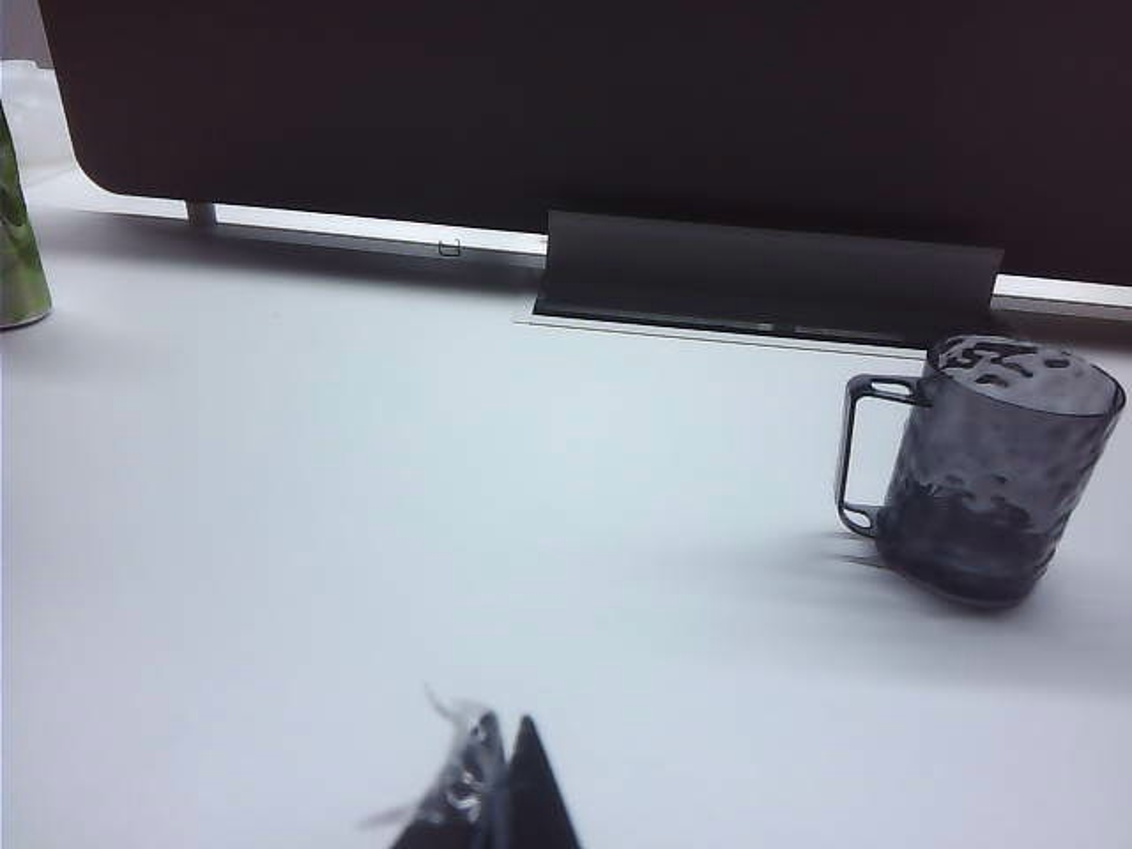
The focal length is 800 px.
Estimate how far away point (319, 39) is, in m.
0.622
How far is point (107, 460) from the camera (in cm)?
40.6
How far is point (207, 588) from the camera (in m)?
0.333
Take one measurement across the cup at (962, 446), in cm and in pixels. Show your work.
Real size: about 12.1 cm
Edge pixels: (901, 573), (1014, 339)
Size in the image = sqrt((1014 - 901)^2 + (573 - 339)^2) = 260 px
